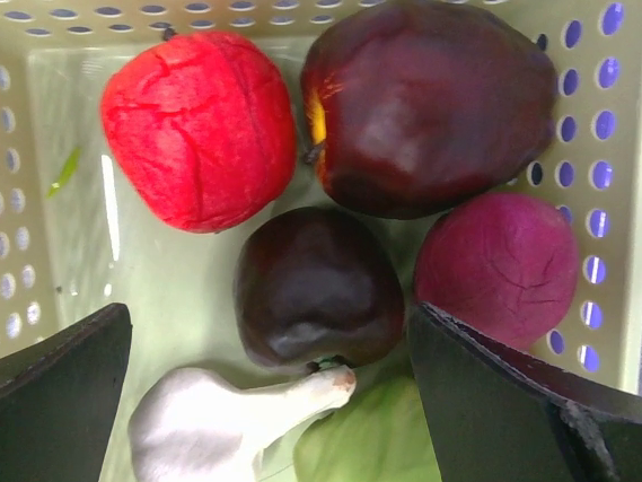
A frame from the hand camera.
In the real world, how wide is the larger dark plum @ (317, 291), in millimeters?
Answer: 57
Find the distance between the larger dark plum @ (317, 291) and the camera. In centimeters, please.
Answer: 16.1
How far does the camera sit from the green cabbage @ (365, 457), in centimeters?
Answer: 16.6
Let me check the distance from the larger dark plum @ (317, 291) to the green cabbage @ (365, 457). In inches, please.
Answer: 2.4
